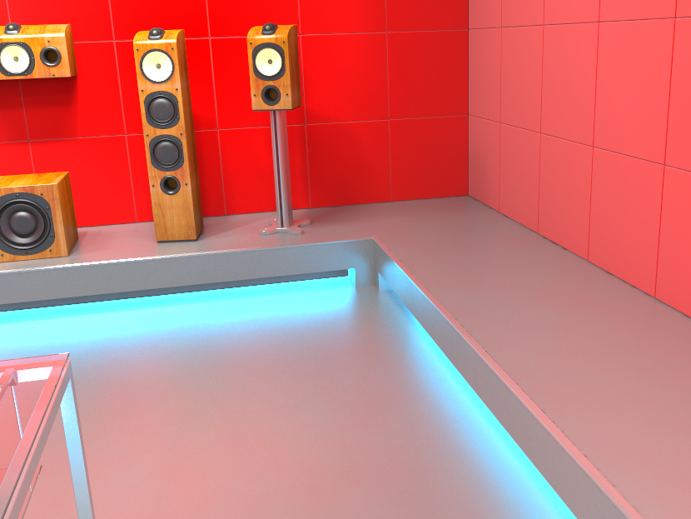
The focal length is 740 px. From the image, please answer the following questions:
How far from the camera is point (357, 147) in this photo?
4.38 meters

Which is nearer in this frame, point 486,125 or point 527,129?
point 527,129

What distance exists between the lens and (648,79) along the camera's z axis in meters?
2.61

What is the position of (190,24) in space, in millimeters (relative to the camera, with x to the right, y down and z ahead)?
(-841, -1274, 4017)

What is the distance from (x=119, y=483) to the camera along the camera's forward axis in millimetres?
2182

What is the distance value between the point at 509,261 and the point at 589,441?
1500mm

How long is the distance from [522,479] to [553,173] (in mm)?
1749

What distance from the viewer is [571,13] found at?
311 centimetres

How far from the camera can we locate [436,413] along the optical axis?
8.13ft

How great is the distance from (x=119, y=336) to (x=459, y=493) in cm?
182

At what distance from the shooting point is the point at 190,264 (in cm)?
358

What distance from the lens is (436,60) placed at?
433cm

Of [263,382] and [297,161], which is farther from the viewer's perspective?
[297,161]

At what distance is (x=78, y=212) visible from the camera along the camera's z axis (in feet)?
13.7

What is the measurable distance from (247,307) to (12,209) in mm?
1189

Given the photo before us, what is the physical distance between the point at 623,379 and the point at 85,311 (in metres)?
2.54

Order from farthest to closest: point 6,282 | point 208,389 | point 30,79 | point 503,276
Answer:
1. point 30,79
2. point 6,282
3. point 503,276
4. point 208,389

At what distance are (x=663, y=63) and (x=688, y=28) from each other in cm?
17

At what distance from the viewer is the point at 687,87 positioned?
2403 millimetres

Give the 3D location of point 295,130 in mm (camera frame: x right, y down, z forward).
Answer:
(-286, -748, 4281)

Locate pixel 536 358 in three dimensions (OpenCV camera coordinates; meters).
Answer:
(0.59, 0.31, 2.27)

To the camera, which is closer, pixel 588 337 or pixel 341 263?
pixel 588 337

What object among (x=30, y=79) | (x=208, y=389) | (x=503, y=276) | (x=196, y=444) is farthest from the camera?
(x=30, y=79)
